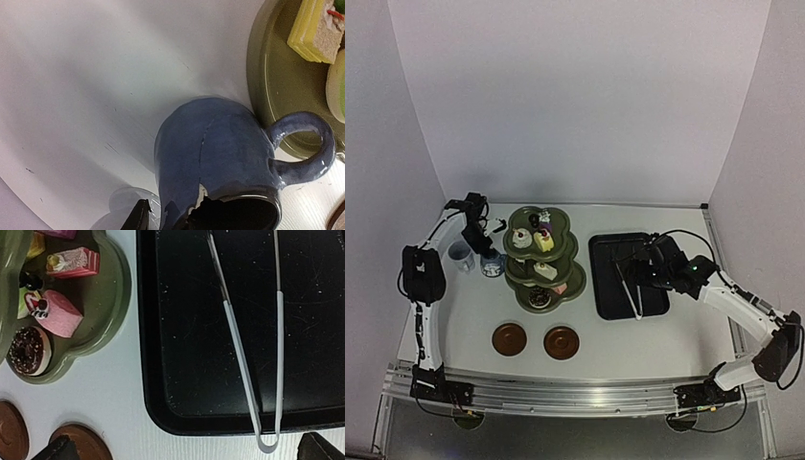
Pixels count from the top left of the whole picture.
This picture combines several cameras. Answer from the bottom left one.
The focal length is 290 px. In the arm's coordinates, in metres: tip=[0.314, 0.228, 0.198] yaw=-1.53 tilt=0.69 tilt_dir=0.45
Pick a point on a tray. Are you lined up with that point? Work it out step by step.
Tray: at (329, 274)
Where the gripper would land, going straight down: (250, 389)
Offset right in the picture ≈ 0.090 m
Offset up in the picture ≈ 0.111 m
Picture right, in the arm's axes = (cos(yaw), sin(yaw)) = (cos(-1.53), sin(-1.53)) = (0.041, -0.999)
Picture up, in the arm's axes = (-sin(yaw), cos(yaw)) = (0.999, 0.041)
Move = offset right · picture right + offset up · picture up = 0.090 · (0.041, -0.999) + 0.111 · (0.999, 0.041) = (0.115, -0.085) m
New position = tip + move = (0.314, 0.228) + (0.115, -0.085) = (0.429, 0.143) m
Distance to move = √(0.115² + (-0.085)²) = 0.143 m
Lined up (within 0.02 m)? 0.143 ≥ 0.02, so no
